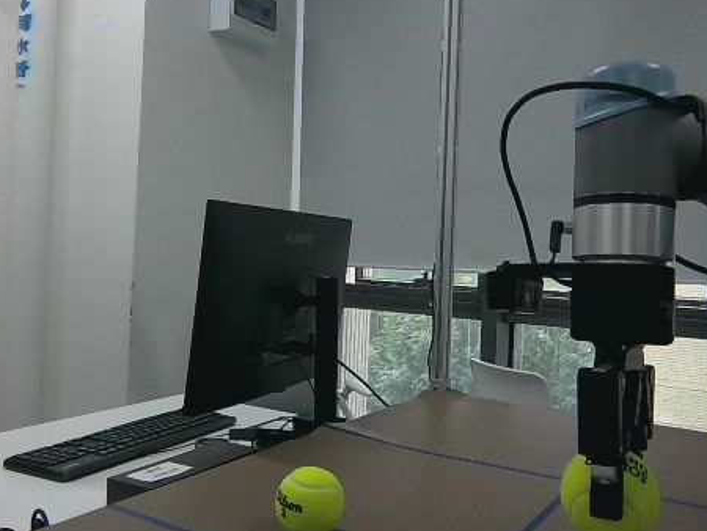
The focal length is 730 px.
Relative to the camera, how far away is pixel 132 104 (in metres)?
2.427

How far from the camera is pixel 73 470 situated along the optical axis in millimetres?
1202

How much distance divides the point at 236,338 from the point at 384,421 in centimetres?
27.4

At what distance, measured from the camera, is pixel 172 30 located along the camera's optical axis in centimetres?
251.8

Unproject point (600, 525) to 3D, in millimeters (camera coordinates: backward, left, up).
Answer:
(-497, -170, -179)

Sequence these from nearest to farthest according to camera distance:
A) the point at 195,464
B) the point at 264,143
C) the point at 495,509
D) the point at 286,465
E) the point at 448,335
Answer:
the point at 495,509, the point at 286,465, the point at 195,464, the point at 448,335, the point at 264,143

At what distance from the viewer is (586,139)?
538mm

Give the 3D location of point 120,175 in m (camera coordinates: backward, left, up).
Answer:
(-2.455, 0.770, 0.300)

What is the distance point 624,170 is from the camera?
0.512 metres

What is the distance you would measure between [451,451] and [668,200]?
62.2 cm

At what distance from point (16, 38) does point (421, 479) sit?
2.451 meters

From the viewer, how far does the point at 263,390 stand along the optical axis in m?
1.250

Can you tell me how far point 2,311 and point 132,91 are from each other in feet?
2.887

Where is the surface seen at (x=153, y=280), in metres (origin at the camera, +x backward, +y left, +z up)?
(-2.515, 0.676, -0.050)

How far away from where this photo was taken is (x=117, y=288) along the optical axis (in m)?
2.467

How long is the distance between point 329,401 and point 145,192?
1422 mm

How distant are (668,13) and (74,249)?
2176 mm

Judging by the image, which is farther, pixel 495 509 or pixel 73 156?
pixel 73 156

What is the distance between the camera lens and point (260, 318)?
3.992 ft

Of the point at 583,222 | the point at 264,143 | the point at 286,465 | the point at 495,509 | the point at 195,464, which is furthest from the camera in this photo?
the point at 264,143

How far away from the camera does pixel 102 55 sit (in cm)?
248.3

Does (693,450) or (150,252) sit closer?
(693,450)
